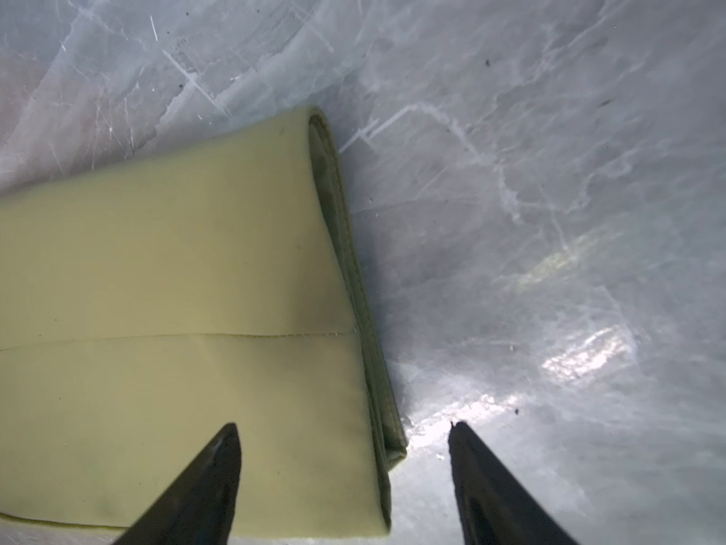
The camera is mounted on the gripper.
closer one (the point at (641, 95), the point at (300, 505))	the point at (641, 95)
